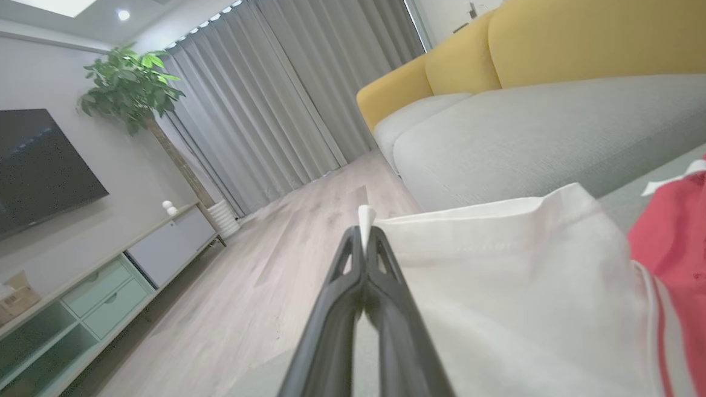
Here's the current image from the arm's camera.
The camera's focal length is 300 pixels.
Input: For this image, is the surface at (173,312) less than 1 metre away from the camera? (Y/N)
Output: N
Input: Depth-wise, which is further back, the yellow sofa backrest near (581,30) or the surface at (217,122)?
Output: surface at (217,122)
Input: For this image, determine the depth of the surface at (258,252). Measure in metres.
Output: 2.10
Input: farther from camera: the surface at (315,78) than the surface at (95,189)? (Y/N)
Output: Y
Input: How far does the surface at (211,365) lie from the point of view of this shot in metres?
Output: 1.11
